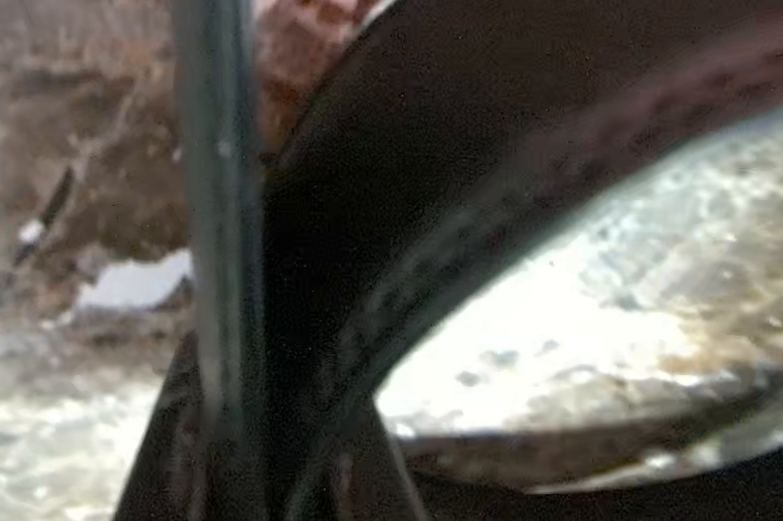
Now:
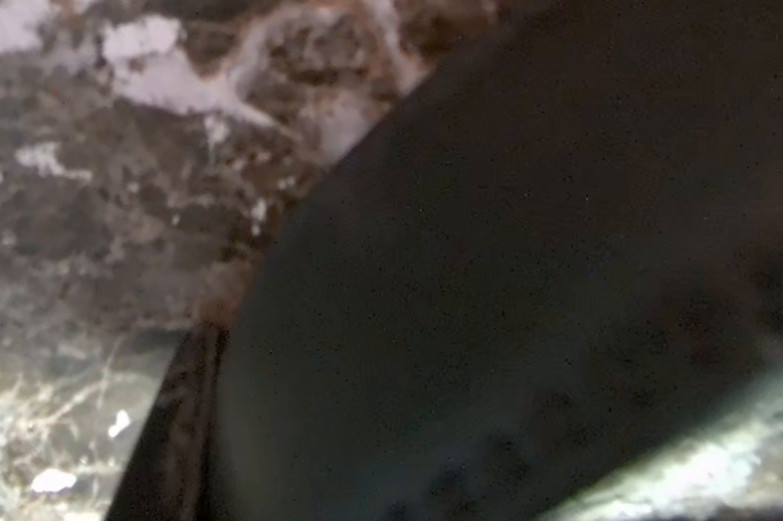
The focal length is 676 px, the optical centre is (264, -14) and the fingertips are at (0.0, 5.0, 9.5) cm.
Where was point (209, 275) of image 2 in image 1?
[109, 9]
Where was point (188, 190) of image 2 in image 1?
out of view
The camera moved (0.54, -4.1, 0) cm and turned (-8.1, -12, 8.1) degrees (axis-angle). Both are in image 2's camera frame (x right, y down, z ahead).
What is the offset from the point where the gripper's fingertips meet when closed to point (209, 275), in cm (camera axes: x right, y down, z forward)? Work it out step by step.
In image 1: (109, 9)
Lens distortion: small
With the camera's turn undone = (109, 9) rotated by (8.1, 12, -8.1) degrees = (251, -75)
Disparity in y = -75 - 275 = -350 px
Pixels from centre = -75 - (-14) = -61 px
Depth = (focal length * move down - pixels from centre * move ahead) / disparity = (676 * (-4.1) - (-61) * 0) / (-350) = (-2771.6 - 0) / (-350) = -2771.6 / (-350) = 7.9 cm
Right of the camera ~ -0.6 cm
Down from the camera ~ 3.2 cm
Offset = (right, down, depth) - fingertips = (-0.6, 3.2, 7.9) - (0.0, 5.0, 9.5) = (-0.6, -1.8, -1.6) cm
Would closing now pinch that exact spot? no
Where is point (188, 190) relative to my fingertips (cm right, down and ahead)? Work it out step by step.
In image 1: out of view, so can't triangulate
Depth ~ 7.7 cm
Right of the camera = (x - centre x) * depth / focal length = (188 - 264) * 7.7 / 676 = -0.9 cm
Down from the camera = (y - centre y) * depth / focal length = (190 - (-14)) * 7.7 / 676 = 2.3 cm
Offset = (right, down, depth) - fingertips = (-0.9, 2.3, 7.7) - (0.0, 5.0, 9.5) = (-0.9, -2.7, -1.8) cm
Would closing now pinch that exact spot? no
